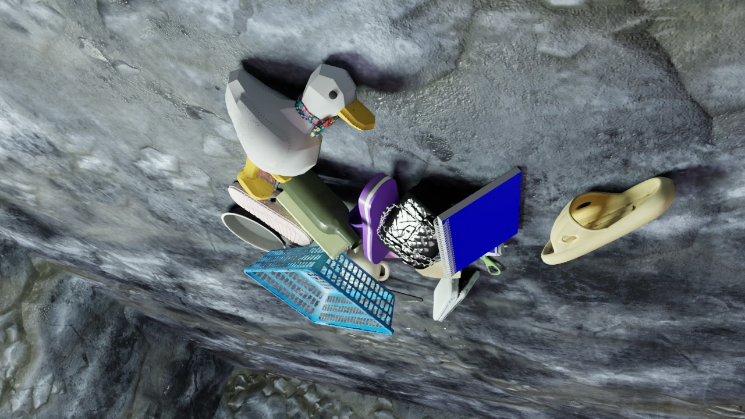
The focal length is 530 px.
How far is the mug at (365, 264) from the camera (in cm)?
132.3
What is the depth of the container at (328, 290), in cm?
126.0
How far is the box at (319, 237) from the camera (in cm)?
111.5
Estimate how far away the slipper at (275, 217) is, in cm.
123.9
